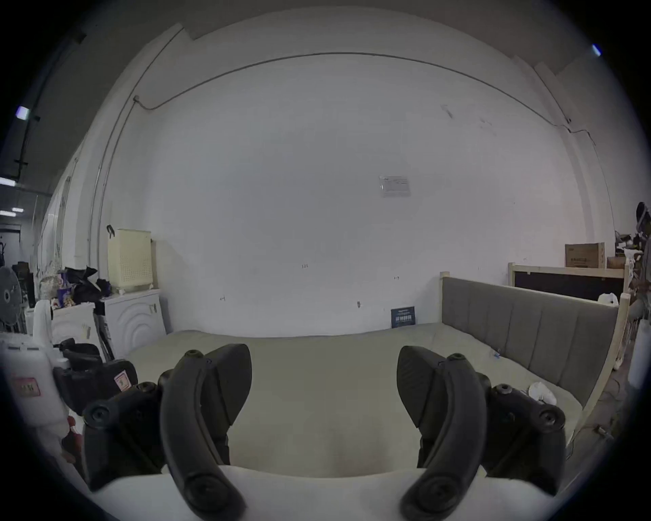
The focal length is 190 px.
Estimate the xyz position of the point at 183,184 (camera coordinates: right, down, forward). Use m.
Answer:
(-1.227, -0.660, 1.282)

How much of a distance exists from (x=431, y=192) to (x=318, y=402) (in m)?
1.440

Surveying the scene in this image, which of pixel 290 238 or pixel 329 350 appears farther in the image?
pixel 290 238

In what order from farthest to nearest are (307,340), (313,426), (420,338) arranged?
(307,340), (420,338), (313,426)

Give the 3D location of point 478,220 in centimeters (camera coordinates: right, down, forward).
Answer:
(121.1, -32.2, 119.5)

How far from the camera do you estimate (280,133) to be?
1259mm

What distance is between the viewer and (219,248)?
1272mm

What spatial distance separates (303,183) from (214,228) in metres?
0.731

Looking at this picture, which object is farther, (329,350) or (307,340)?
(307,340)

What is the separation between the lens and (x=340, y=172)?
125.0 centimetres

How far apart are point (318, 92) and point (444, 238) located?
1593mm

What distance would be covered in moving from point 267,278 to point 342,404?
93.0 centimetres

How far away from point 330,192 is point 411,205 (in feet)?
1.875

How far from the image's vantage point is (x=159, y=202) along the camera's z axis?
1.296 metres

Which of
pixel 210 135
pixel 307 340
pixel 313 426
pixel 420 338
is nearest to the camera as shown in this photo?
pixel 313 426

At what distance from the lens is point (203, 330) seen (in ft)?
4.164

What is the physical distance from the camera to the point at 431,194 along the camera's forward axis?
122.1 centimetres

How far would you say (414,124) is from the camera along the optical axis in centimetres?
122.1

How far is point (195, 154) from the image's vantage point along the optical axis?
1.280m

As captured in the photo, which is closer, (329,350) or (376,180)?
(329,350)

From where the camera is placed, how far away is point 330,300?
124.3 cm

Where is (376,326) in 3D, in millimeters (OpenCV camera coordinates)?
(344, 448, 1234)

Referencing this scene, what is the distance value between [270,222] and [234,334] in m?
0.861
